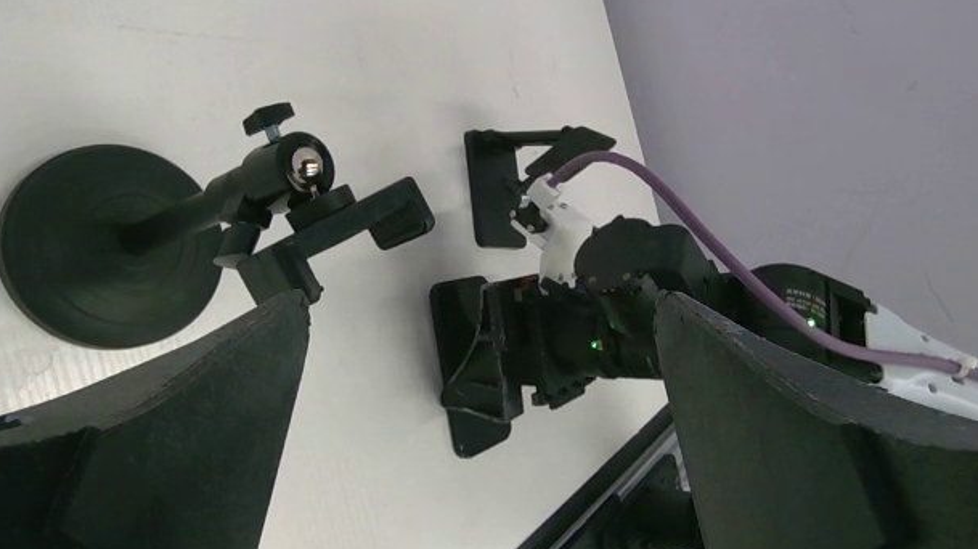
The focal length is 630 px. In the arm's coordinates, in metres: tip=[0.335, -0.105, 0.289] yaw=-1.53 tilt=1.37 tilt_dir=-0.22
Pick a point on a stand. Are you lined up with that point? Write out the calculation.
Stand: at (106, 246)
Going straight down, the gripper lands at: (57, 387)
Error right in the image ≈ 0.003 m
Error up in the image ≈ 0.071 m
Image right, in the arm's axes = (cos(yaw), sin(yaw)) = (cos(-1.53), sin(-1.53)) = (0.041, -0.999)
Image up, in the arm's axes = (-sin(yaw), cos(yaw)) = (0.999, 0.041)
Move = error right × image right + error up × image up = 0.003 × (0.041, -0.999) + 0.071 × (0.999, 0.041) = (0.071, 0.000) m
New position = tip + move = (0.335, -0.105) + (0.071, 0.000) = (0.406, -0.105) m
Length of the move = √(0.071² + 0.000²) = 0.071 m
Lined up (within 0.02 m)? 0.071 ≥ 0.02, so no
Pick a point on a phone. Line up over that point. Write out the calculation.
Phone: at (479, 429)
Going straight down, the gripper lands at: (57, 387)
Error right in the image ≈ 0.311 m
Error up in the image ≈ -0.008 m
Image right, in the arm's axes = (cos(yaw), sin(yaw)) = (cos(-1.53), sin(-1.53)) = (0.041, -0.999)
Image up, in the arm's axes = (-sin(yaw), cos(yaw)) = (0.999, 0.041)
Move = error right × image right + error up × image up = 0.311 × (0.041, -0.999) + (-0.008) × (0.999, 0.041) = (0.005, -0.311) m
New position = tip + move = (0.335, -0.105) + (0.005, -0.311) = (0.340, -0.416) m
Length of the move = √(0.005² + (-0.311)²) = 0.311 m
Lined up before the move (within 0.02 m)? 0.311 ≥ 0.02, so no
